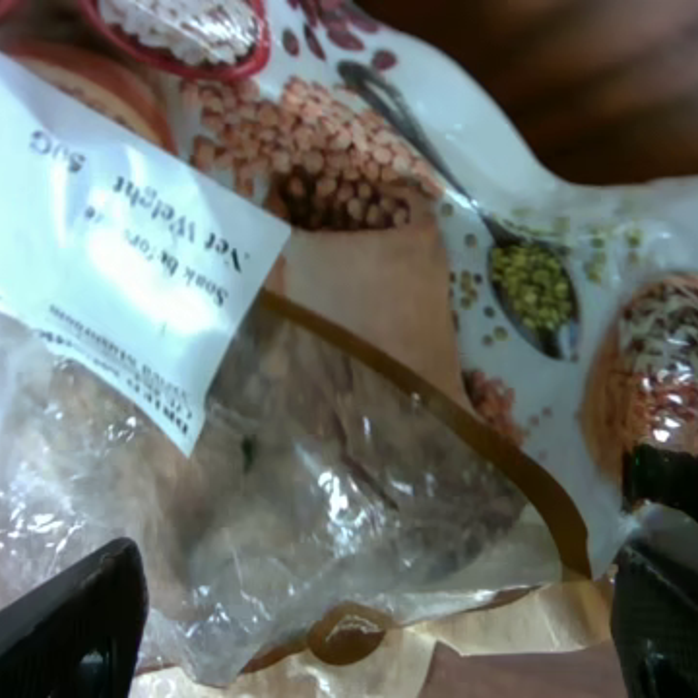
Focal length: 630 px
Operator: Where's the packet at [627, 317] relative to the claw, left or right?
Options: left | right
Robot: right
